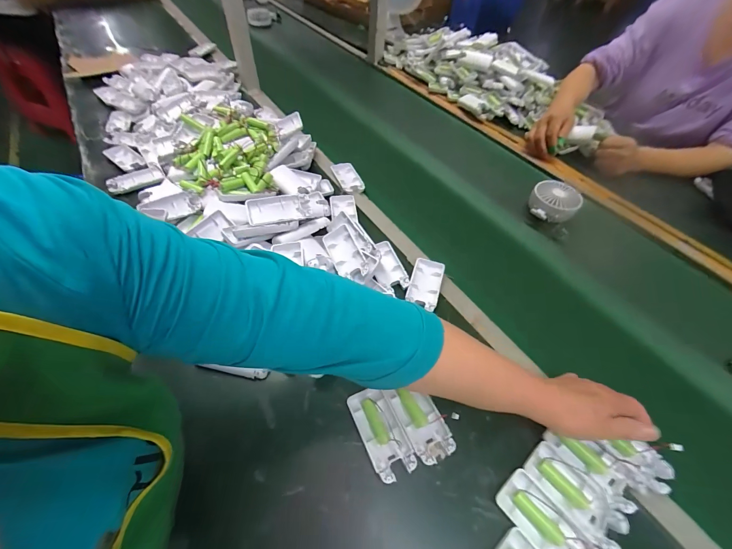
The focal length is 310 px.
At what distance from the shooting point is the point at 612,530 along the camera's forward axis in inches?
12.14

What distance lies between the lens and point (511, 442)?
35.5cm

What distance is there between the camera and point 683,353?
454 mm

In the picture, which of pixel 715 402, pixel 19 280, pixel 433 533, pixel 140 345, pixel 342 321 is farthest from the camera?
pixel 715 402

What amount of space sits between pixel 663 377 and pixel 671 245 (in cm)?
25.2

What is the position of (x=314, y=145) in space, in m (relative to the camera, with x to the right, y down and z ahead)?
(-0.118, -0.295, 0.714)

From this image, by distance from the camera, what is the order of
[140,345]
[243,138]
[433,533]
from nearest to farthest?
[140,345] → [433,533] → [243,138]

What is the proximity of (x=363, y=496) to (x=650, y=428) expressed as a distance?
299mm

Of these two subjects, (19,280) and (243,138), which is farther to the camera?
(243,138)

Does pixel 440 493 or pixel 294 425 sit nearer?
pixel 440 493

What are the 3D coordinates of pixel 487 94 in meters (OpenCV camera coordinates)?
(0.328, -0.484, 0.839)

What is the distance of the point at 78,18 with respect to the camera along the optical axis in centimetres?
139.4

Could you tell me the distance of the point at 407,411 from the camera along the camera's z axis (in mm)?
368

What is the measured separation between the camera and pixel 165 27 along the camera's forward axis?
1.276 m

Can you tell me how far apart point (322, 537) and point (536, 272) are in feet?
1.677

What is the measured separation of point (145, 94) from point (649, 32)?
1.256 metres

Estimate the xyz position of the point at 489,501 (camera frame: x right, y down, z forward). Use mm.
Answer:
(129, 236, 325)

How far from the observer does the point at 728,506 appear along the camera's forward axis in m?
0.397

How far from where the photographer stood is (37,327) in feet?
0.496

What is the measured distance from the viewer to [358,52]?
1.191 meters

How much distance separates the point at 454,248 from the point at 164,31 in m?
1.508

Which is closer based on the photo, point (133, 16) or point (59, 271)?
point (59, 271)

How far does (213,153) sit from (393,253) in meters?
0.400
